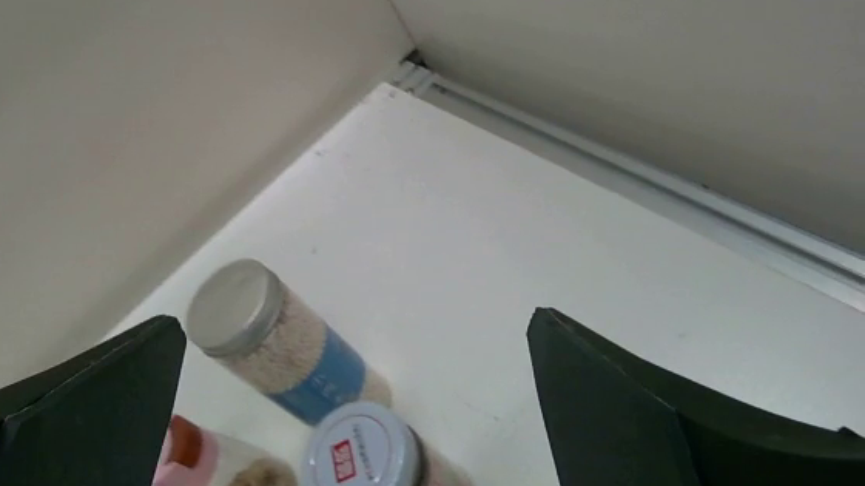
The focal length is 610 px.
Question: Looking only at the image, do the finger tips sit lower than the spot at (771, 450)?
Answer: No.

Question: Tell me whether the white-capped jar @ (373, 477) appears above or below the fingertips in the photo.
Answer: In the photo, the white-capped jar @ (373, 477) is below the fingertips.

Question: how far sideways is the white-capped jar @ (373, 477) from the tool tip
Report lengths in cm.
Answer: Looks like 0.5 cm to the right.

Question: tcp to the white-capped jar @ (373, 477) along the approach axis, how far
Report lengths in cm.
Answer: Around 2.1 cm forward.

